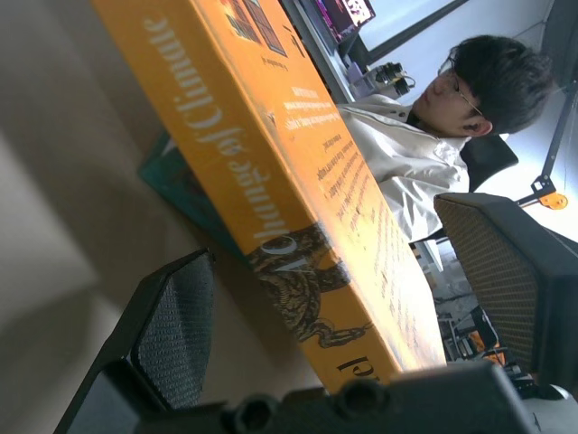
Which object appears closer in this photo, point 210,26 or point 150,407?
point 150,407

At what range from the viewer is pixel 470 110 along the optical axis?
2.628 feet

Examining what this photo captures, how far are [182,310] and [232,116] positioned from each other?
0.05 metres

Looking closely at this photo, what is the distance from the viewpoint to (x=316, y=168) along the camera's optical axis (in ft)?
0.40

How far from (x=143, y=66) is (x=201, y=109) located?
0.02 metres

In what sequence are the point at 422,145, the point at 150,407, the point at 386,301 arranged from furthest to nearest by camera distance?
the point at 422,145 → the point at 386,301 → the point at 150,407

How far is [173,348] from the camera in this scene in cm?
7.6

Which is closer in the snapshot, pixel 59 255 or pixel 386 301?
pixel 59 255

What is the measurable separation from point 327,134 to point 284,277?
86 millimetres

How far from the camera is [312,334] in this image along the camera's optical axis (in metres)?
0.11

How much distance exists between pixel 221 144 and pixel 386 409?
0.07m

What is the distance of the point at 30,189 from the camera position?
0.09 m

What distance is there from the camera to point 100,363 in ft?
0.21

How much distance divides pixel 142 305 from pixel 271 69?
9.2 cm

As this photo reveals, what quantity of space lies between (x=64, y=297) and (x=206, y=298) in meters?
0.04

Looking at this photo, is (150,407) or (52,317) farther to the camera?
(52,317)

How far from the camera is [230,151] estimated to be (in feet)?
0.31

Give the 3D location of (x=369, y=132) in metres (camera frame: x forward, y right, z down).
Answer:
(0.809, 0.183, -0.197)

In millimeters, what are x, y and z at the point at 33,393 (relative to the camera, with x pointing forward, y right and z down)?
(81, -59, 40)

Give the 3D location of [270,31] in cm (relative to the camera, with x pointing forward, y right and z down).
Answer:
(15.3, -0.8, -8.1)

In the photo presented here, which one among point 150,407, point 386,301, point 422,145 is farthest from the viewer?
point 422,145

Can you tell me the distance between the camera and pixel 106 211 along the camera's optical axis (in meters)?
0.11

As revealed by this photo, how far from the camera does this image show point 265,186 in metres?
0.10
